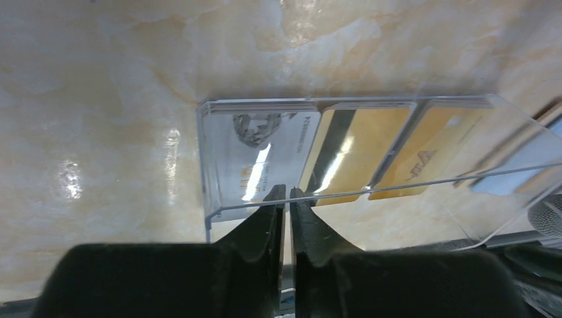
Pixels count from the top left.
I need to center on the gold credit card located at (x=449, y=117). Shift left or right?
Right for the gold credit card located at (x=449, y=117).
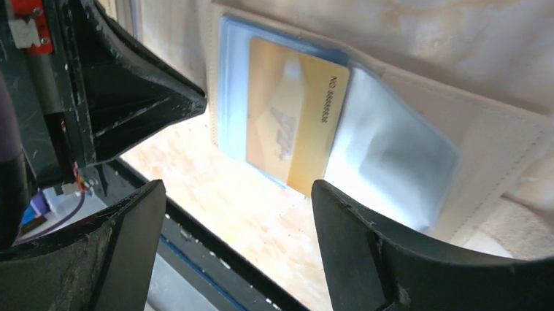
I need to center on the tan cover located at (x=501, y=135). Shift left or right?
Right for the tan cover located at (x=501, y=135).
